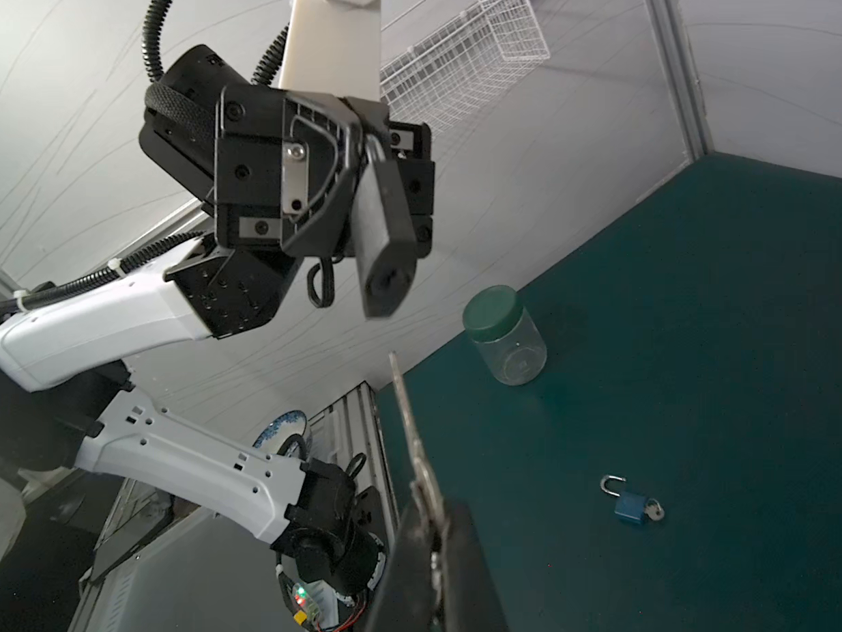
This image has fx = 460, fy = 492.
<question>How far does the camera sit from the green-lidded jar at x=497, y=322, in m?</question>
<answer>0.584 m</answer>
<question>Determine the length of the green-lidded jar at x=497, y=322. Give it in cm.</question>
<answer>13.1 cm</answer>
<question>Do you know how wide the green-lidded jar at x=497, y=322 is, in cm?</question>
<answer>8.0 cm</answer>
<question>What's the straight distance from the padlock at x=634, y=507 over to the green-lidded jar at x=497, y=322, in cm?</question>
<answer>23.5 cm</answer>
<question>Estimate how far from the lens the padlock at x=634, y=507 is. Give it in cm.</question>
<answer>43.6 cm</answer>
